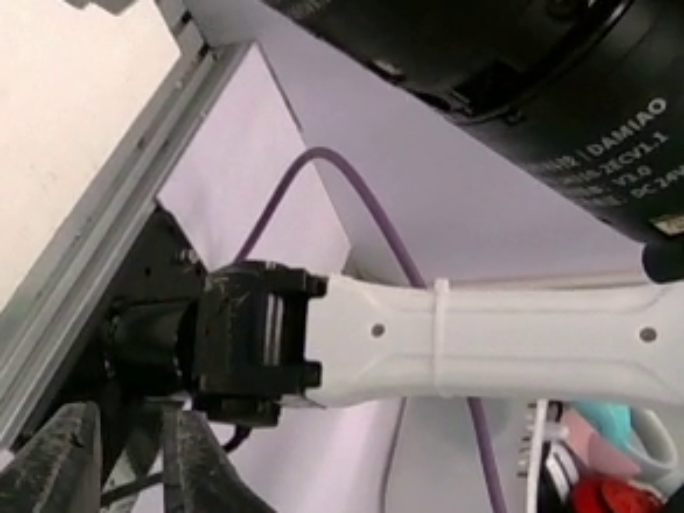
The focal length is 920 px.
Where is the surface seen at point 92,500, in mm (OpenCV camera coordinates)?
(-35, 35, 126)

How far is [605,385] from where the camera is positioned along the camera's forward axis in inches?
17.32

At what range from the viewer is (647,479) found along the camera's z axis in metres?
0.93

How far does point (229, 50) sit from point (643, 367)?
1.396 feet

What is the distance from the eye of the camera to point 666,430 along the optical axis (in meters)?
0.98

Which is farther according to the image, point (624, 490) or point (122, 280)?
point (624, 490)

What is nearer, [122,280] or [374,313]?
[374,313]

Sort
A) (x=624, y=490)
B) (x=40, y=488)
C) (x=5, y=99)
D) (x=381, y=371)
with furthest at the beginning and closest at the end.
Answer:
(x=624, y=490) > (x=5, y=99) > (x=381, y=371) > (x=40, y=488)

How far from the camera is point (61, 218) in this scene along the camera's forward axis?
1.734 feet

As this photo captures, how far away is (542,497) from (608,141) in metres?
0.76

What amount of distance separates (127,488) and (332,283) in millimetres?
203

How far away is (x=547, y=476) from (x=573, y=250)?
22.2 centimetres

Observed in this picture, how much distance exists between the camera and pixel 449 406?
3.051 feet

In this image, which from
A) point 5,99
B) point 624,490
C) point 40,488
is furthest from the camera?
point 624,490

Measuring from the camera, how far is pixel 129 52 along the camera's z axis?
0.60 m

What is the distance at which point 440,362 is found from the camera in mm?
461

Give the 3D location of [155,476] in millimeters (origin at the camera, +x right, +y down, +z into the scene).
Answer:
(-120, 143, 580)

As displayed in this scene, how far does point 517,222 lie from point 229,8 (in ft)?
0.94

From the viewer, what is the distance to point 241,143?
28.01 inches

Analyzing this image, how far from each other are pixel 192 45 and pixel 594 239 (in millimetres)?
349

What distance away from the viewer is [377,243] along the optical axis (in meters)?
0.86

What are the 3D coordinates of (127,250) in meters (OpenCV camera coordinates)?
(-0.136, -0.004, 0.572)

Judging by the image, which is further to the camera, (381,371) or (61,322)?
(61,322)
